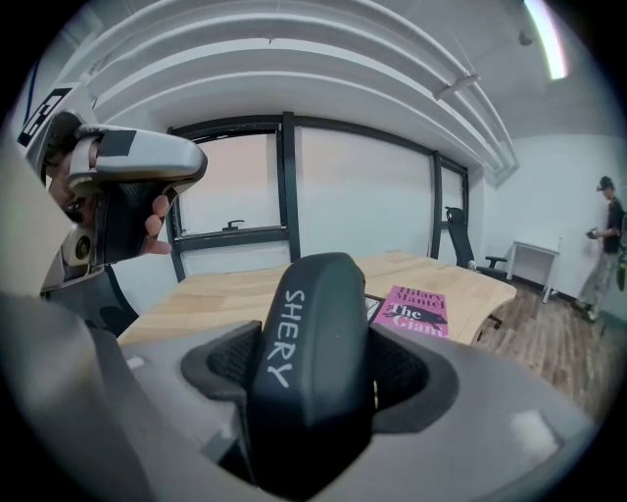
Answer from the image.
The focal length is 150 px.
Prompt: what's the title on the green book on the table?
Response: the book on the table is pink, not green, and the visible part of its title reads 'the giant'.

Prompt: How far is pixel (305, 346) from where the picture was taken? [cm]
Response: Roughly 5.8 centimeters

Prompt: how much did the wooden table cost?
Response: can't tell that from a photo

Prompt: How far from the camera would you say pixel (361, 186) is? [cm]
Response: Roughly 121.9 centimeters

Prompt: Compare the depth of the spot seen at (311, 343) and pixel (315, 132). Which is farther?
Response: Pixel (315, 132)

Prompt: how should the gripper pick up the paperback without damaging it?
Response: slide it partly over the table edge, then grip it gently across its thickness so the cover doesn't bend.

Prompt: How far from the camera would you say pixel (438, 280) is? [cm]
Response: Roughly 49.6 centimeters

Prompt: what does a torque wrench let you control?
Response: how tightly a bolt is turned

